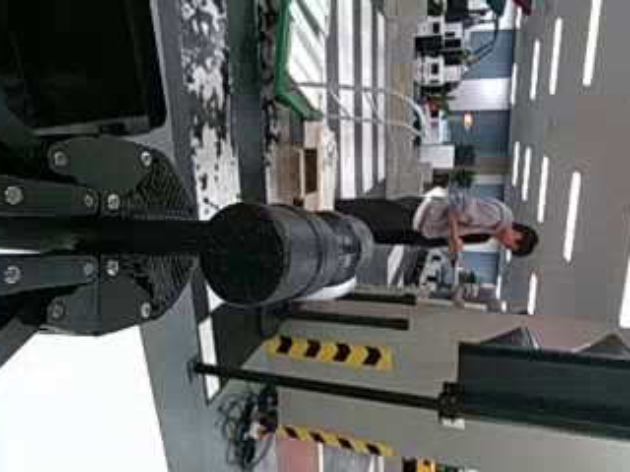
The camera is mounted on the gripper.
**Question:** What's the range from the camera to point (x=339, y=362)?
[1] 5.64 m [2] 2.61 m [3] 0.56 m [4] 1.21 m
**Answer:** [2] 2.61 m

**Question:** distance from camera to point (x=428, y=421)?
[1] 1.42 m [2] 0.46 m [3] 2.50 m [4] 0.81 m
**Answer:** [3] 2.50 m

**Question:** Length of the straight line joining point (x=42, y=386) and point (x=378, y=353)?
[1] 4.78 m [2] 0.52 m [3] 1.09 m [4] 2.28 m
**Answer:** [4] 2.28 m

